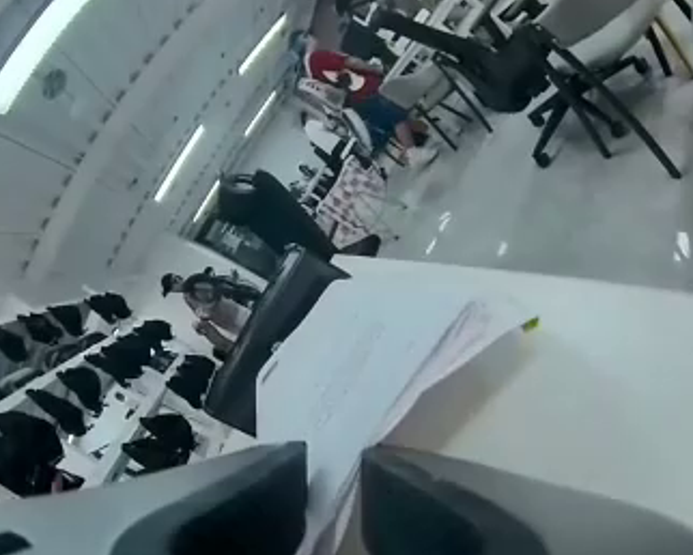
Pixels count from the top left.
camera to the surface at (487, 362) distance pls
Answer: ~0.132 meters.
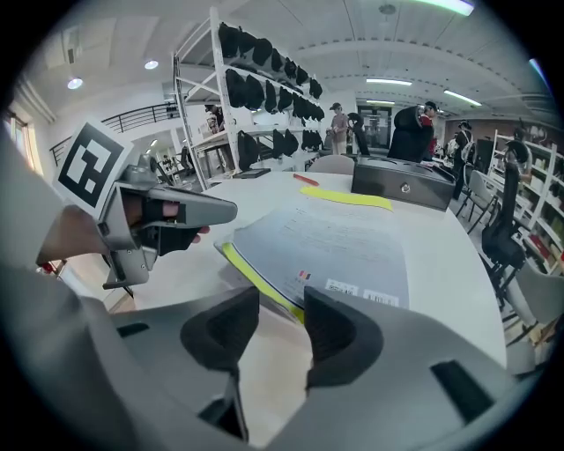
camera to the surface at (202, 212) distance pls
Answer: ~0.123 meters.
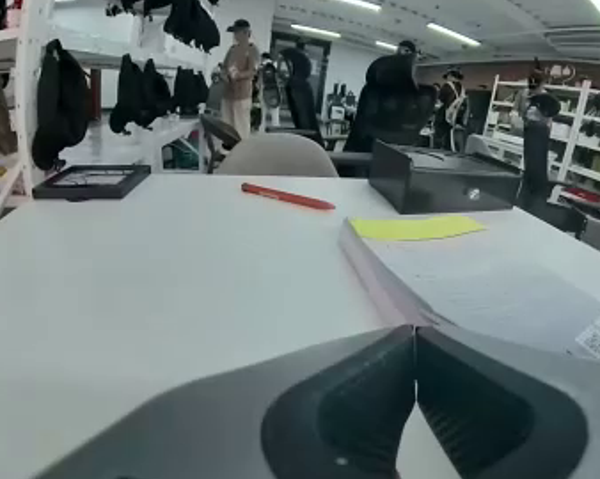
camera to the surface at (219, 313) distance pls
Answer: ~0.197 meters.
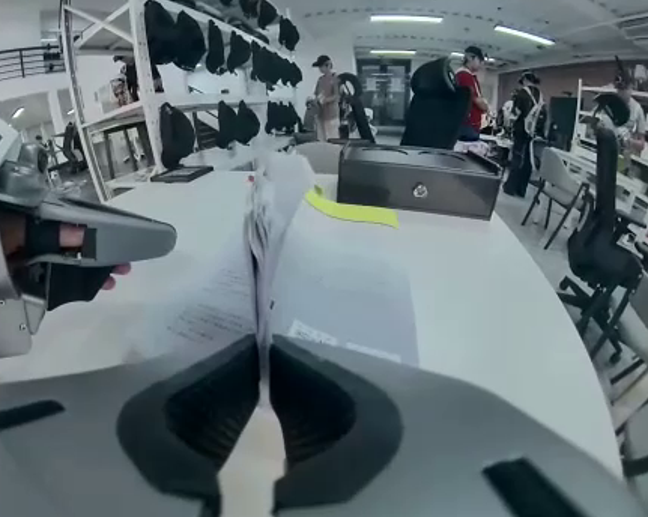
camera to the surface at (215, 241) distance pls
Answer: ~0.255 meters.
